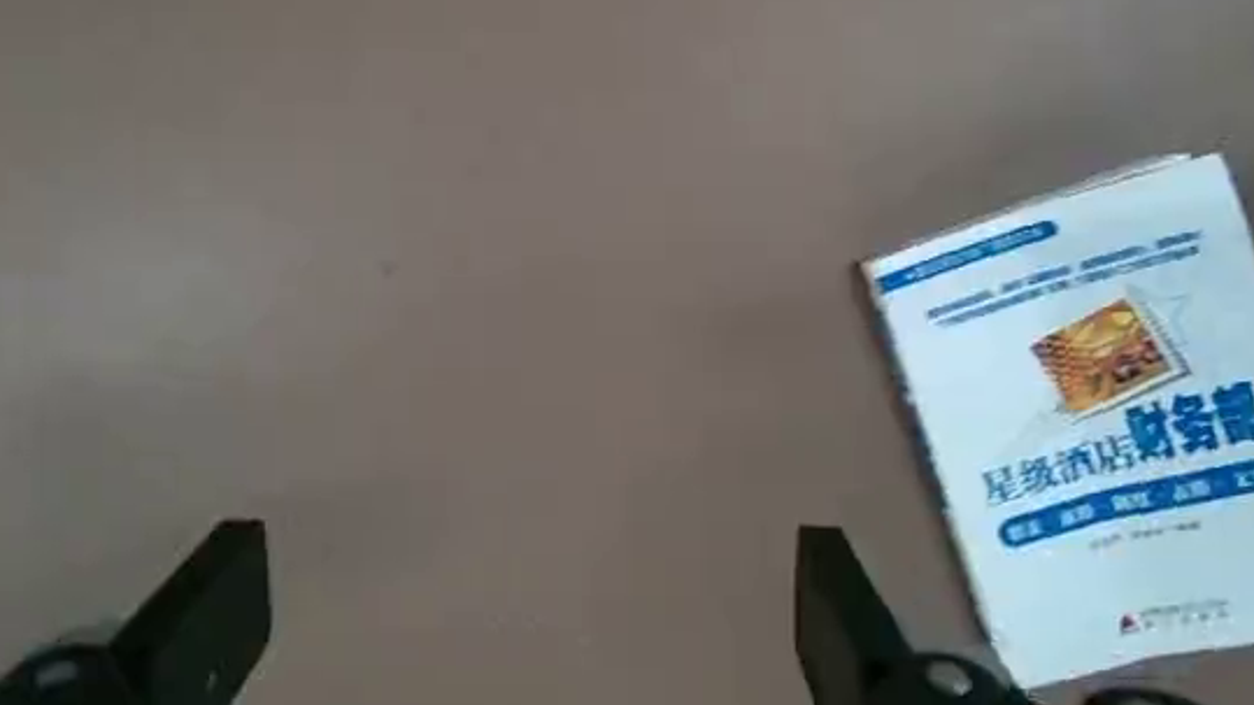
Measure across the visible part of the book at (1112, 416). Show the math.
True size: about 23.1 cm
Edge pixels: (1039, 199), (1192, 651)
Size in pixels = sqrt((1192 - 1039)^2 + (651 - 199)^2) = 477 px
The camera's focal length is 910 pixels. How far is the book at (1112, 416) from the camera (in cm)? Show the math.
Distance = focal length * true size / size in pixels = 910 * 23.1 / 477 = 44.1 cm
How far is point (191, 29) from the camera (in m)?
0.462
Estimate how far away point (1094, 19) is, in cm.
46.8
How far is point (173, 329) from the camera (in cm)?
46.8
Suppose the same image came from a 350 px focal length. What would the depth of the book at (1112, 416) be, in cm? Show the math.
Distance = focal length * true size / size in pixels = 350 * 23.1 / 477 = 16.9 cm
